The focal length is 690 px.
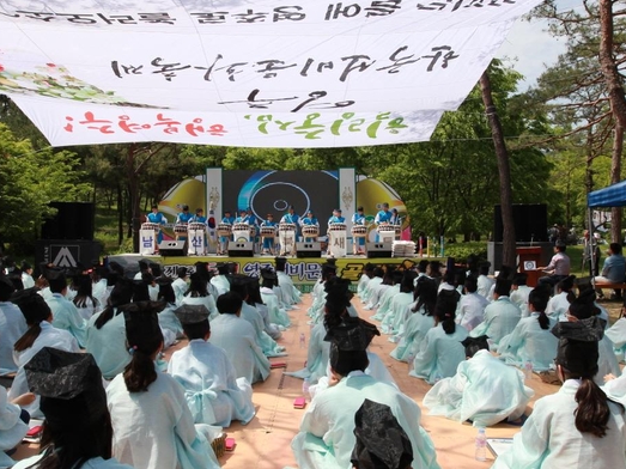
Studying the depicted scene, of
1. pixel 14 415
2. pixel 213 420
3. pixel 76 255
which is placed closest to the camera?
pixel 14 415

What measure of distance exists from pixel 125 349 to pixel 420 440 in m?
3.35

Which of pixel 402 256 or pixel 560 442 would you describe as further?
pixel 402 256

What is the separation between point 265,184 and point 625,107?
16.2 metres

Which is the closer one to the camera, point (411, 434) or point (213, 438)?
point (411, 434)

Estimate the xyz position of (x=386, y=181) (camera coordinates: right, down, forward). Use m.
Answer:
(2.77, -2.03, 26.61)

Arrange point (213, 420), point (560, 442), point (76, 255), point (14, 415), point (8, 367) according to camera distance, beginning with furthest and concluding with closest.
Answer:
point (76, 255), point (8, 367), point (213, 420), point (14, 415), point (560, 442)

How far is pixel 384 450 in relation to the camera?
6.35ft

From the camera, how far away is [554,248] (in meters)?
15.4

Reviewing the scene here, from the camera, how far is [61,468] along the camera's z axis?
6.52 feet

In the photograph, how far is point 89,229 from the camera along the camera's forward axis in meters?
18.0

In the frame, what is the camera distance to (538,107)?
16406 mm

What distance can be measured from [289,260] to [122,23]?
43.1ft

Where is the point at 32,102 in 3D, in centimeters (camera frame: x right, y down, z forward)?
(-281, -132, 685)

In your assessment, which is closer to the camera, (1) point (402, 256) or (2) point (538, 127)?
(1) point (402, 256)

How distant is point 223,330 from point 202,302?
0.96m

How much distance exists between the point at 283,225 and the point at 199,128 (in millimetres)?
13892

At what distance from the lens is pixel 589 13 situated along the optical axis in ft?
47.4

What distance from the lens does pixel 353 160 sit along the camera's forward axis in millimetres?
29572

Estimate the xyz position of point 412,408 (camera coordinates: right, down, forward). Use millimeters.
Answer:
(506, 893, 3552)

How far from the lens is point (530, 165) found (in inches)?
1023

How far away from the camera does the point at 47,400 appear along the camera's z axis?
1.97 meters

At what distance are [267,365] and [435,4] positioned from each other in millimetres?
3488
